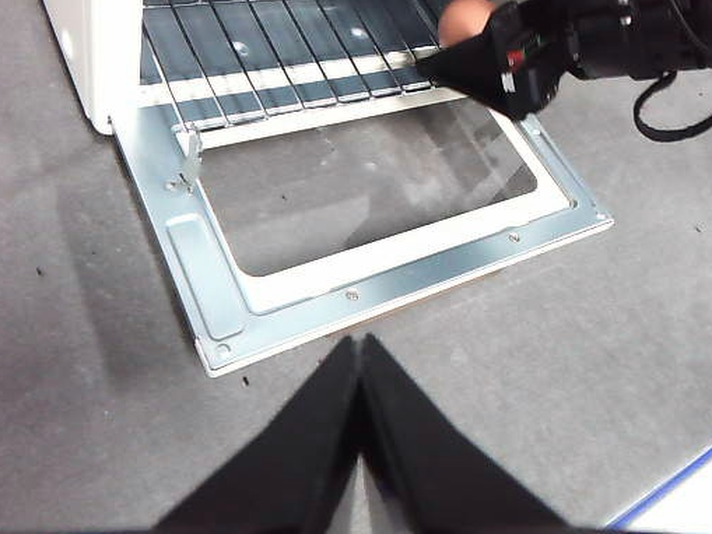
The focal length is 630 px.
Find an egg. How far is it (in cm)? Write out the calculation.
Location: (466, 16)
Opposite edges: (438, 28), (493, 5)
Size in the image = √((493 − 438)² + (28 − 5)²) = 60 px
Physical size ≈ 4.0 cm
Depth = focal length × physical size / size in the image = 630 × 4.0 / 60 = 42.0 cm
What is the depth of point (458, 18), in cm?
43.1
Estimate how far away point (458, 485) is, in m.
0.07
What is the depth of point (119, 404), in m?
0.32
